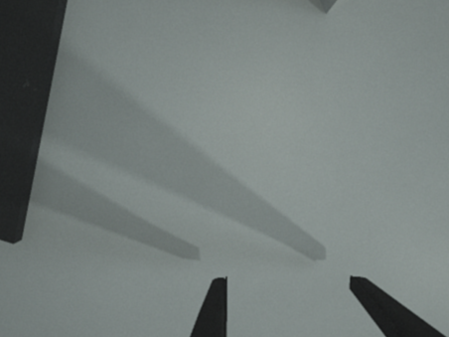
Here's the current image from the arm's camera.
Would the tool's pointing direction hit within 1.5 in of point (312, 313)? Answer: Yes
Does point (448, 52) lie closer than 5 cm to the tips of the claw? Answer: No
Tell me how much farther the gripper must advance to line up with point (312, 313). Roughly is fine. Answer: I'd say 1 cm.
